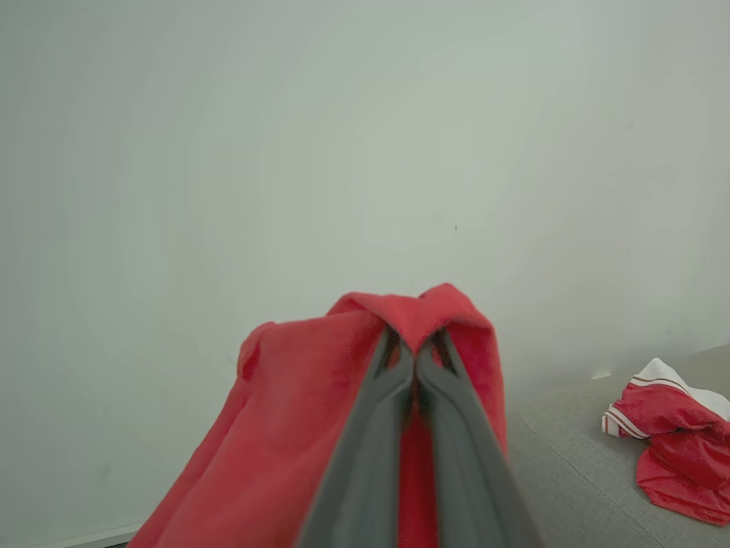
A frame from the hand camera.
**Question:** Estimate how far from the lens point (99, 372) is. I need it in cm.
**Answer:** I'd say 57.9 cm.

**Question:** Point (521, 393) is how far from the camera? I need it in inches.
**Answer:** Approximately 36.7 in.

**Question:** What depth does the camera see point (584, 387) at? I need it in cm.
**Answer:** 64.5 cm from the camera.

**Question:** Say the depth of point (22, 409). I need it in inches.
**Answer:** Depth: 21.9 in.

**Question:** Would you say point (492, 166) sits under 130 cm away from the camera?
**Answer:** Yep.

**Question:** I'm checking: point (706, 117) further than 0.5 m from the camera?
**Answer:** Yep.

